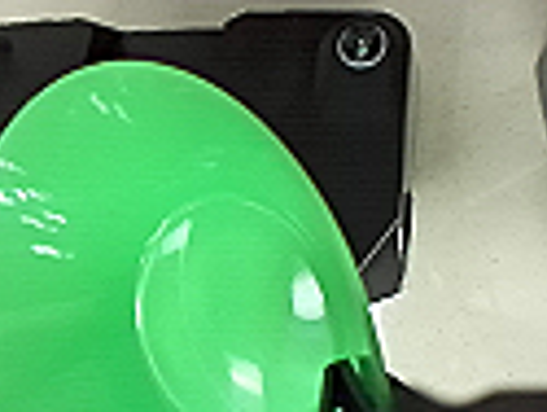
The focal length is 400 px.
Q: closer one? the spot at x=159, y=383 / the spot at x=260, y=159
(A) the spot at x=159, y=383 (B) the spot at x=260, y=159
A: (B) the spot at x=260, y=159
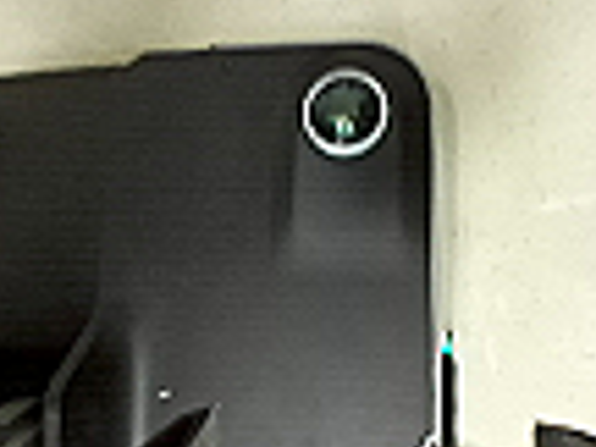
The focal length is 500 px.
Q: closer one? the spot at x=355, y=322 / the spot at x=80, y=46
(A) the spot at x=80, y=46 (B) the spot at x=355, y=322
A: (B) the spot at x=355, y=322
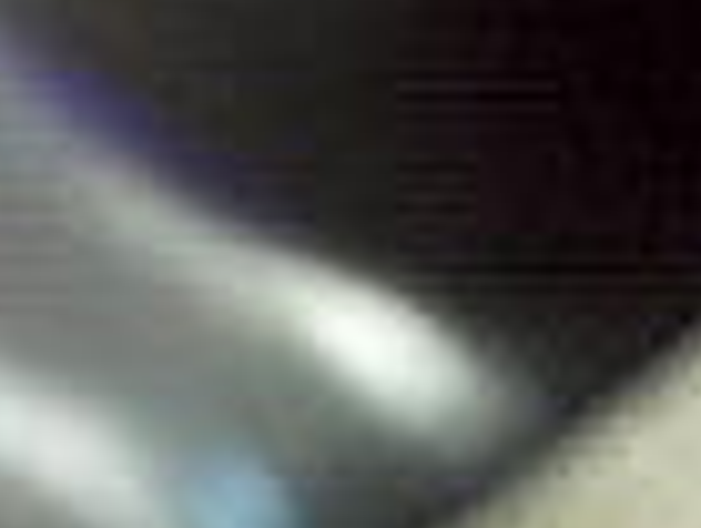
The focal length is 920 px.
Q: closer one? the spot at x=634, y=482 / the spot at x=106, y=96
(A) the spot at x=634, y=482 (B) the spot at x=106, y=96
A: (B) the spot at x=106, y=96
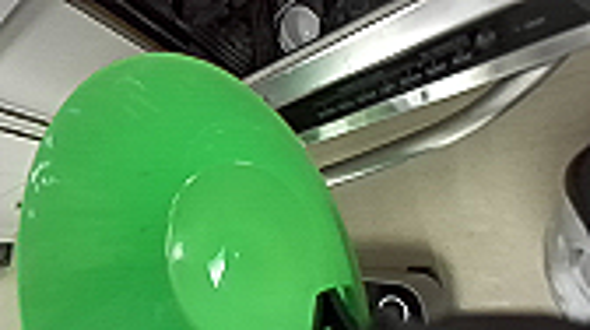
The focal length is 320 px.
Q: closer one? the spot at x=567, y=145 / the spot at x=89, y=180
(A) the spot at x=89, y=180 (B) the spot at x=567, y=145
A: (A) the spot at x=89, y=180
